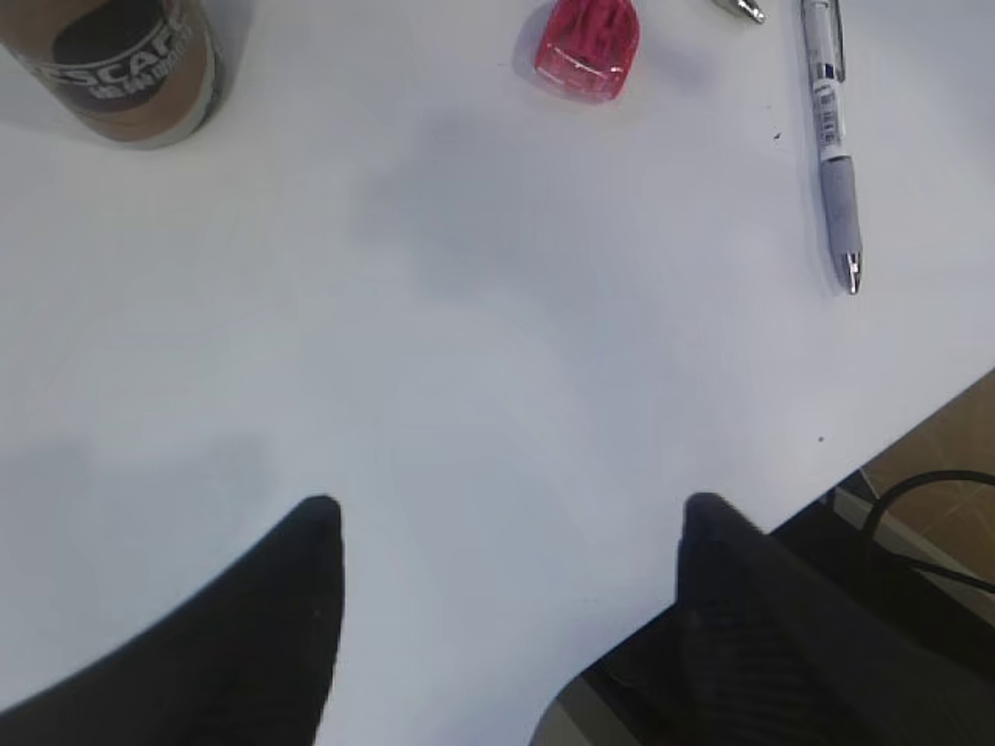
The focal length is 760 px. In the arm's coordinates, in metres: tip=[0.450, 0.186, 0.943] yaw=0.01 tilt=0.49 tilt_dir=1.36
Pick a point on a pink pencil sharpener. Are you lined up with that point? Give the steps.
Pink pencil sharpener: at (588, 45)
Where the gripper would land: (454, 480)
Gap right in the image ≈ 0.048 m
Gap up in the image ≈ 0.168 m
Image right, in the arm's axes = (cos(yaw), sin(yaw)) = (cos(0.01), sin(0.01)) = (1.000, 0.010)
Image up, in the arm's axes = (-sin(yaw), cos(yaw)) = (-0.010, 1.000)
Move = gap right × image right + gap up × image up = 0.048 × (1.000, 0.010) + 0.168 × (-0.010, 1.000) = (0.046, 0.168) m
Target = tip + move = (0.450, 0.186) + (0.046, 0.168) = (0.496, 0.354) m
Distance to move = √(0.046² + 0.168²) = 0.174 m
Lined up (within 0.02 m)? 0.174 ≥ 0.02, so no
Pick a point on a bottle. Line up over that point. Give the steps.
Bottle: at (132, 66)
Where the gripper would land: (454, 480)
Gap right in the image ≈ -0.102 m
Gap up in the image ≈ 0.127 m
Image right, in the arm's axes = (cos(yaw), sin(yaw)) = (cos(0.01), sin(0.01)) = (1.000, 0.010)
Image up, in the arm's axes = (-sin(yaw), cos(yaw)) = (-0.010, 1.000)
Move = gap right × image right + gap up × image up = -0.102 × (1.000, 0.010) + 0.127 × (-0.010, 1.000) = (-0.103, 0.126) m
Target = tip + move = (0.450, 0.186) + (-0.103, 0.126) = (0.347, 0.312) m
Distance to move = √((-0.103)² + 0.126²) = 0.163 m
Lined up already (within 0.02 m)? 0.163 ≥ 0.02, so no
